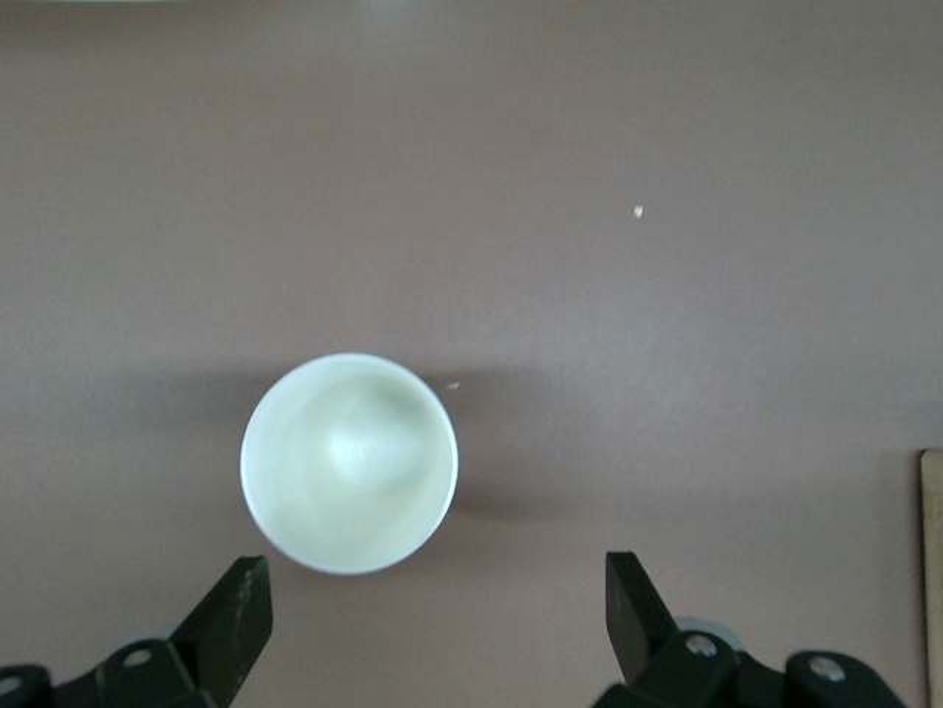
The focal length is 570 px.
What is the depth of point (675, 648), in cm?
10.4
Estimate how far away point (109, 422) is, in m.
0.280
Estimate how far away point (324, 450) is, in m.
0.264
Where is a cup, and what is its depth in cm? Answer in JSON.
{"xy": [348, 463], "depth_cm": 26.8}
